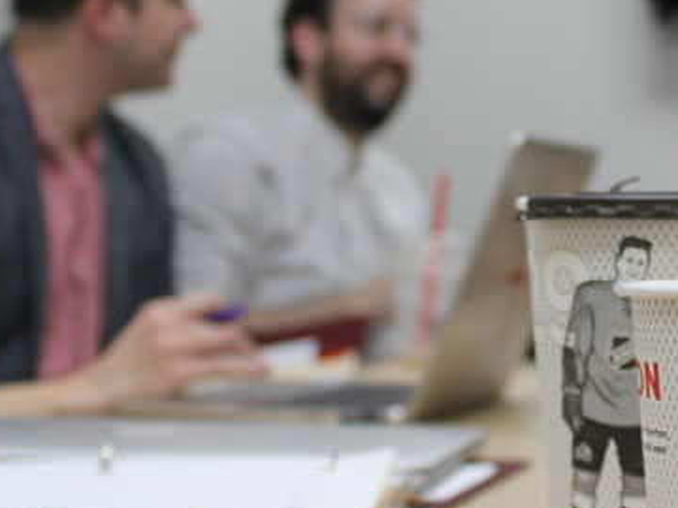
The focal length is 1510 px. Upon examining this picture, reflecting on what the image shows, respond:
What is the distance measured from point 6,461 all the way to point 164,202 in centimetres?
116

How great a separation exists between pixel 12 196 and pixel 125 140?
31 centimetres

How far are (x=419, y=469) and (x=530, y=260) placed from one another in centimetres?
19

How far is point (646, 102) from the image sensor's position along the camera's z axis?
3.46 metres

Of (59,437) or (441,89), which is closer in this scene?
(59,437)

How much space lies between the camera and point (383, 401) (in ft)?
3.59

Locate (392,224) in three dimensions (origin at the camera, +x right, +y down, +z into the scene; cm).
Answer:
(10, -6, 289)

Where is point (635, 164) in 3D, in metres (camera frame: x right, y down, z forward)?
(0.69, -0.21, 3.47)

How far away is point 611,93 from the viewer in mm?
3472

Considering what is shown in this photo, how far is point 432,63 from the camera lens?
3624 millimetres

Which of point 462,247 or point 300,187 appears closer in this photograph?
point 462,247

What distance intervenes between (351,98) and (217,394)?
1.79 meters

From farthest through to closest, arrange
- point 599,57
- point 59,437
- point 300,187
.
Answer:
point 599,57, point 300,187, point 59,437

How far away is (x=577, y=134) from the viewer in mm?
3486

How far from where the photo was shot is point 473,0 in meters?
3.59

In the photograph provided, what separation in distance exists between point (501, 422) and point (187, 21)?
1106 millimetres

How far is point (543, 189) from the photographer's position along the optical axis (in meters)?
0.84

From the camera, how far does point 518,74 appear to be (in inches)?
140

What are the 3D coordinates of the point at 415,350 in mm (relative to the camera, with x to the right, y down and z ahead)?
(85, 108, 1682)

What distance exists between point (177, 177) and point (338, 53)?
0.49 meters

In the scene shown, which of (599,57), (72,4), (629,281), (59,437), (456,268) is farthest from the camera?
(599,57)

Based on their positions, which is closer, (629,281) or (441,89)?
(629,281)

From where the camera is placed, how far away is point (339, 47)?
300 centimetres
